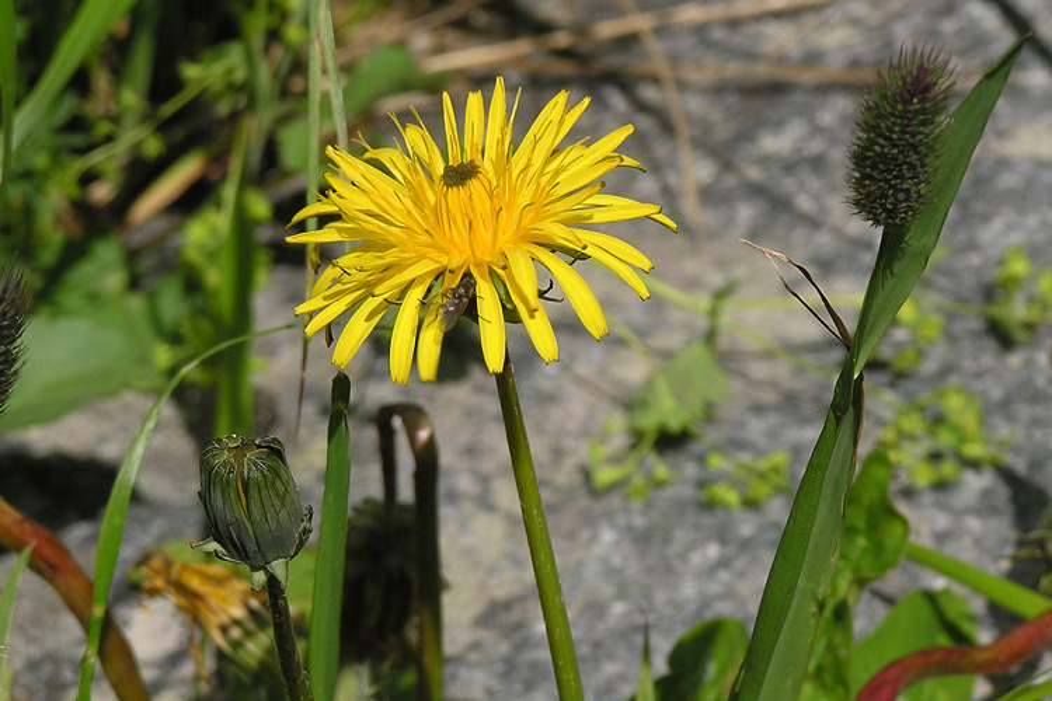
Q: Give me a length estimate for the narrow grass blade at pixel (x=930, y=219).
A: 1.5 inches
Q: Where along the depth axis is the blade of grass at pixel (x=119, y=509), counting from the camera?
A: 7.3 inches
